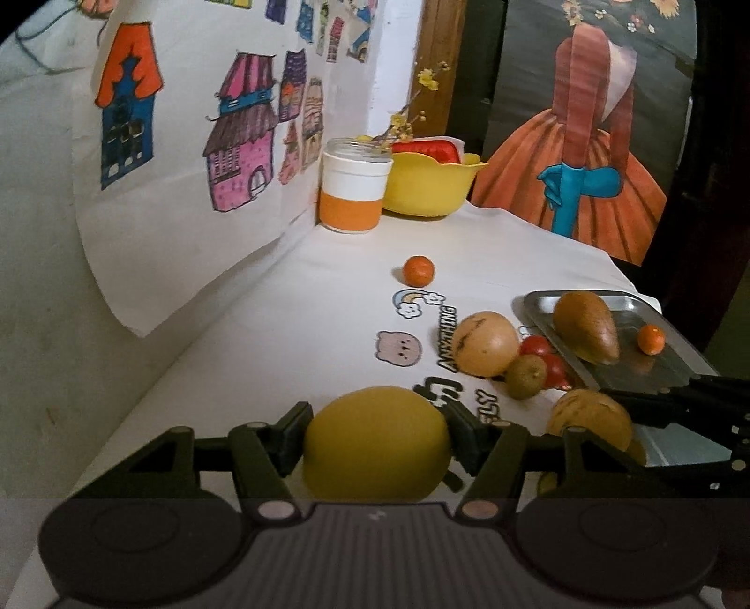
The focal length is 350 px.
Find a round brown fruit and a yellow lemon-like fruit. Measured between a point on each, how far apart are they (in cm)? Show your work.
Round brown fruit: at (485, 341), depth: about 21.7 cm
Yellow lemon-like fruit: at (378, 442), depth: about 12.0 cm
Difference across the image: about 7.6 cm
Depth difference = 21.7 - 12.0 = 9.7 cm
Total distance = sqrt(difference across the image^2 + depth difference^2) = sqrt(7.6^2 + 9.7^2) = 12.3 cm
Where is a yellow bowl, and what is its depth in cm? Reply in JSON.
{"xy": [423, 187], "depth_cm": 44.0}
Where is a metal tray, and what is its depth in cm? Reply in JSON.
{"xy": [636, 371], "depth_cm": 25.6}
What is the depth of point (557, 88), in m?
0.630
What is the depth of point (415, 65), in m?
0.502
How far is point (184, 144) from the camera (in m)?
0.152
